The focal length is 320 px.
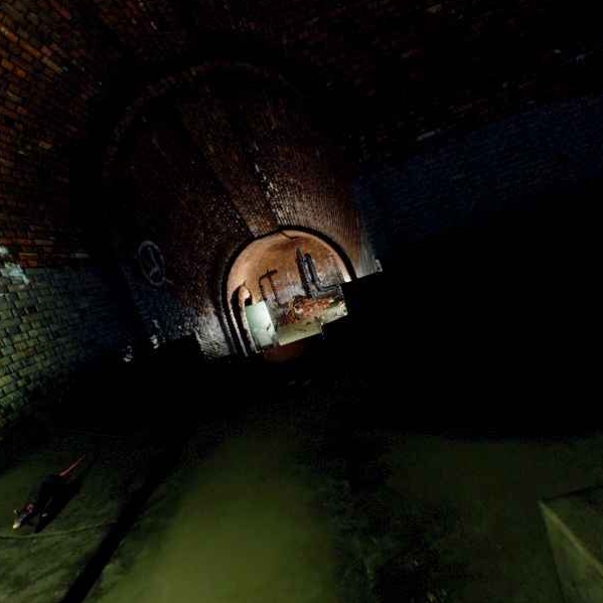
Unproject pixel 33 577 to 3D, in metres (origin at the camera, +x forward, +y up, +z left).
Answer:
(1.89, -1.66, 1.62)

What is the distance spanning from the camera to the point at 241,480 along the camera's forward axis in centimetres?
239

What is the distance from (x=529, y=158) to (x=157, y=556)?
260 inches

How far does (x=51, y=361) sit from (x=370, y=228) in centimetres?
476

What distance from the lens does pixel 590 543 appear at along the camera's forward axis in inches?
25.6

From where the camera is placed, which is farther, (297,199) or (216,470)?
(297,199)

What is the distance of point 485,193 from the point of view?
204 inches

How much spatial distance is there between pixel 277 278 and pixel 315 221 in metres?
9.58

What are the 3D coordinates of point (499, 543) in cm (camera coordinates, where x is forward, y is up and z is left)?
(123, -92, -75)

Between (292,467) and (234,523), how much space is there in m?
0.53

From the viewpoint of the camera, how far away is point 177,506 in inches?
91.7

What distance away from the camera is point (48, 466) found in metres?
2.93

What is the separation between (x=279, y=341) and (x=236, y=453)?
12.6 m

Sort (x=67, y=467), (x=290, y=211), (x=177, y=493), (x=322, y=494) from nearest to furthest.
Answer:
(x=322, y=494) → (x=177, y=493) → (x=67, y=467) → (x=290, y=211)

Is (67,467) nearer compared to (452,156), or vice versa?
(67,467)

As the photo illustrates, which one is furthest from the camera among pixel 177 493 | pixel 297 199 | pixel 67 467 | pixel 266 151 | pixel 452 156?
pixel 297 199

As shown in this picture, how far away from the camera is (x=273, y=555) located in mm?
1684

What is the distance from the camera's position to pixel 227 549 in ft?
5.96

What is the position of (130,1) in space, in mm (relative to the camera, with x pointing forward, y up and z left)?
(3663, 3405, 1943)

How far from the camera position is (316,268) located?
66.1 ft

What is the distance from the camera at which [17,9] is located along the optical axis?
3.24m

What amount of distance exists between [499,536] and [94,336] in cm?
506

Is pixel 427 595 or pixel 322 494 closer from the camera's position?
pixel 427 595
